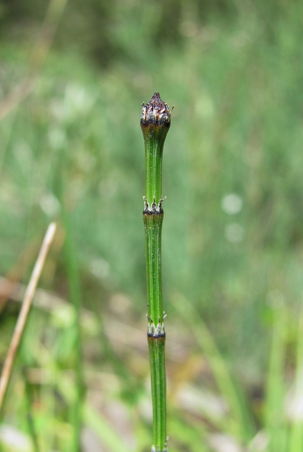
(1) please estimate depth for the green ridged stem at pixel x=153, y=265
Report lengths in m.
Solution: 0.121
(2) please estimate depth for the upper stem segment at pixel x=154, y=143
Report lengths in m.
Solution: 0.116
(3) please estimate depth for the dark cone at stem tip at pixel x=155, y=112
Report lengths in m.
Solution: 0.116
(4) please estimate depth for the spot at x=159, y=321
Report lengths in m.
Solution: 0.124
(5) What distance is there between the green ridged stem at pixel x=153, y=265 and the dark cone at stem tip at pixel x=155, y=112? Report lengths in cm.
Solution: 2.8
